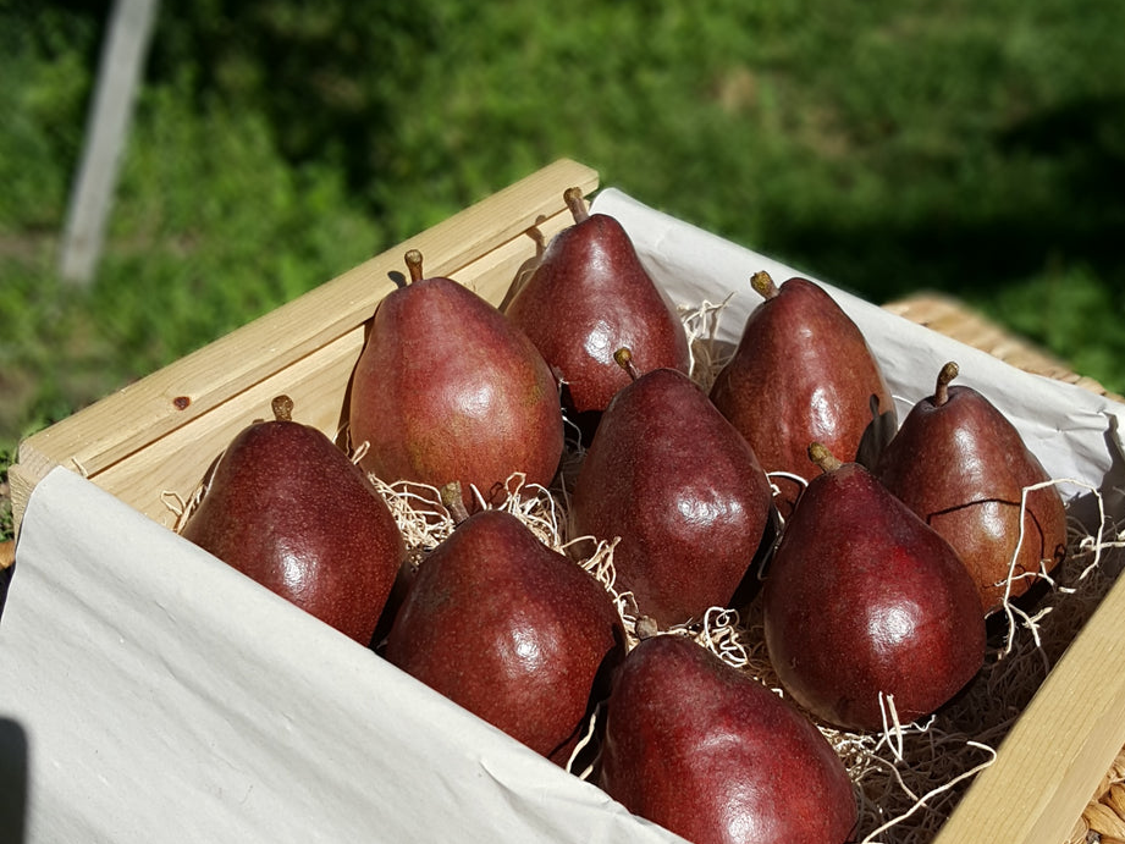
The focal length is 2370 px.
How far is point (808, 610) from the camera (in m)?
0.761
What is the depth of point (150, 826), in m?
0.735
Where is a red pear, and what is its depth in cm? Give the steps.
Location: (867, 605)
Edges: (820, 461), (906, 720)
Span in the image = √((906 - 820)² + (720 - 461)²) = 273 px
True span ≈ 8.8 cm
Depth = focal length × true span / span in the image = 2370 × 8.8 / 273 = 76.4 cm
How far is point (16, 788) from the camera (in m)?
0.770
